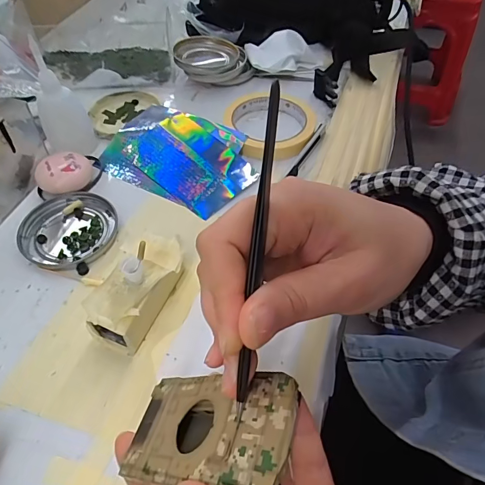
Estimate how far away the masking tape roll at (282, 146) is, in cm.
41.5
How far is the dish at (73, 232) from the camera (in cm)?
33.3
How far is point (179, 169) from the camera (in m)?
0.379
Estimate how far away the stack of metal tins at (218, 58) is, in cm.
48.2
